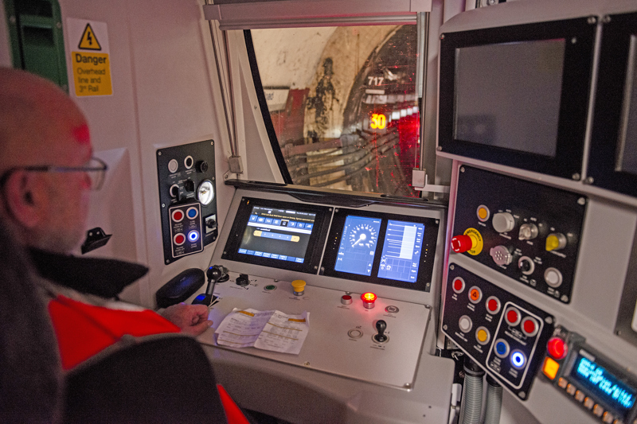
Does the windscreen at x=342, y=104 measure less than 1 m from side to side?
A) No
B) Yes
B
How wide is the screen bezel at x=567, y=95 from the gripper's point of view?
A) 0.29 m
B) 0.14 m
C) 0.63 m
A
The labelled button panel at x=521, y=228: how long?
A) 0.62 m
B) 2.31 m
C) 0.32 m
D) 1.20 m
C
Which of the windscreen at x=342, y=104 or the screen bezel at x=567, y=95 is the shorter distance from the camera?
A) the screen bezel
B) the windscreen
A
